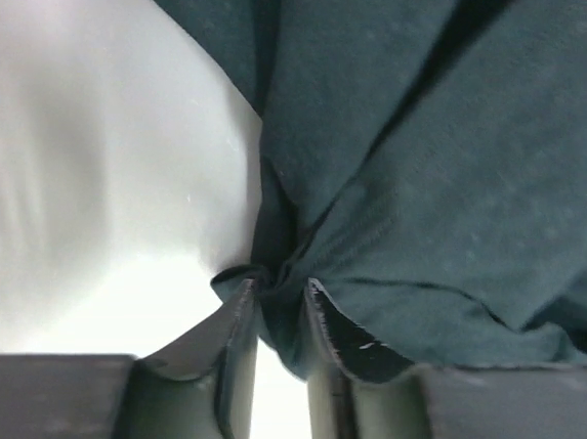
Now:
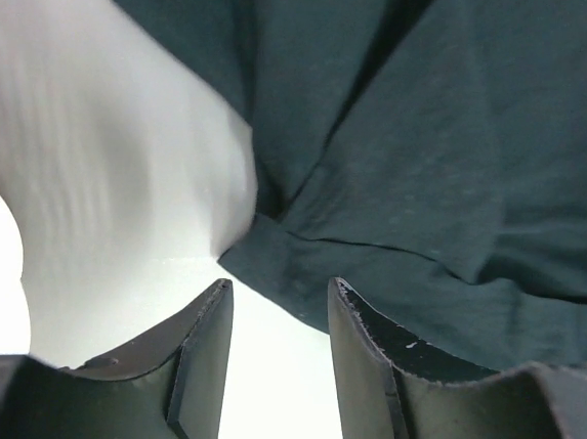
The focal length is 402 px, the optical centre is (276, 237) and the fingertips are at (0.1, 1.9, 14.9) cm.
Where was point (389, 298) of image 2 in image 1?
[413, 341]
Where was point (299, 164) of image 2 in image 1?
[328, 180]
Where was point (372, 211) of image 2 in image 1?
[420, 251]
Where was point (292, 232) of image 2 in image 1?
[305, 271]
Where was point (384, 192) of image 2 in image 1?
[442, 228]
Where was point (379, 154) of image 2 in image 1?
[445, 174]
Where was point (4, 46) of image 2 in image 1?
out of view
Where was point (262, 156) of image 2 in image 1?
[275, 163]
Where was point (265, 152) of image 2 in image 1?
[280, 159]
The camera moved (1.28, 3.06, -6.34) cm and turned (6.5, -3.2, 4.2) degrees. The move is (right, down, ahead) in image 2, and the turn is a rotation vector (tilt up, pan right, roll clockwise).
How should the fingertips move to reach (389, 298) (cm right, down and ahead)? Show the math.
Same point in image 1: (413, 341)
Lens distortion: small
Corrected for the turn = (413, 341) rotated by (-6.5, 3.2, -4.2) degrees = (454, 382)
Parallax in y = 382 - 298 = 84 px
Pixels from centre = 382 - 237 = 145 px
Depth = (focal length × move down - pixels from centre × move ahead) / parallax = (402 × 3.06 - 145 × (-6.34)) / 84 = (1230.12 - (-919.3)) / 84 = 2149.42 / 84 = 25.6 cm
Right of the camera = (x - centre x) × depth / focal length = (389 - 276) × 25.6 / 402 = 7.2 cm
Down from the camera = (y - centre y) × depth / focal length = (298 - 237) × 25.6 / 402 = 3.9 cm
Offset = (right, down, depth) - fingertips = (7.2, 3.9, 25.6) - (0.1, 1.9, 14.9) = (7.1, 2.0, 10.7) cm
Between the fingers? no
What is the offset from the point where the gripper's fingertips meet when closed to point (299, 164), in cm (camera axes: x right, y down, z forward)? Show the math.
Same point in image 1: (328, 180)
Lens distortion: small
Corrected for the turn = (328, 180) rotated by (-6.5, 3.2, -4.2) degrees = (348, 221)
Parallax in y = 221 - 164 = 57 px
Pixels from centre = 221 - 237 = -16 px
Depth = (focal length × move down - pixels from centre × move ahead) / parallax = (402 × 3.06 - (-16) × (-6.34)) / 57 = (1230.12 - 101.44) / 57 = 1128.68 / 57 = 19.8 cm
Right of the camera = (x - centre x) × depth / focal length = (299 - 276) × 19.8 / 402 = 1.1 cm
Down from the camera = (y - centre y) × depth / focal length = (164 - 237) × 19.8 / 402 = -3.6 cm
Offset = (right, down, depth) - fingertips = (1.1, -3.6, 19.8) - (0.1, 1.9, 14.9) = (1.0, -5.5, 4.9) cm
Between the fingers? no
